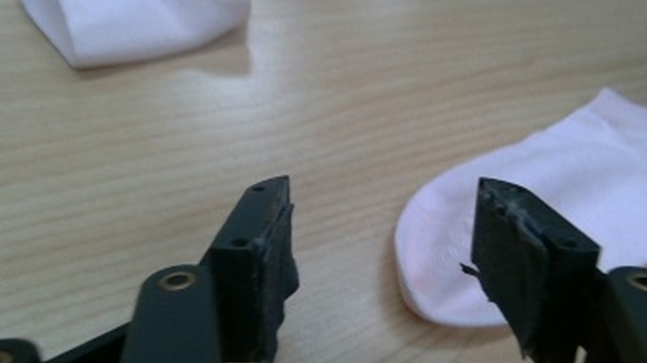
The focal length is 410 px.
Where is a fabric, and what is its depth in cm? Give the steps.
Position in the image: (115, 18)
Opposite edges: (35, 21), (242, 21)
Apparent size = 242 - 35 = 207 px
True size ≈ 9.0 cm
Distance = focal length * true size / apparent size = 410 * 9.0 / 207 = 17.8 cm
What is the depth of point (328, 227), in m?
0.147
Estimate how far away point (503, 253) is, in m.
0.089
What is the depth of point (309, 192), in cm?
15.5
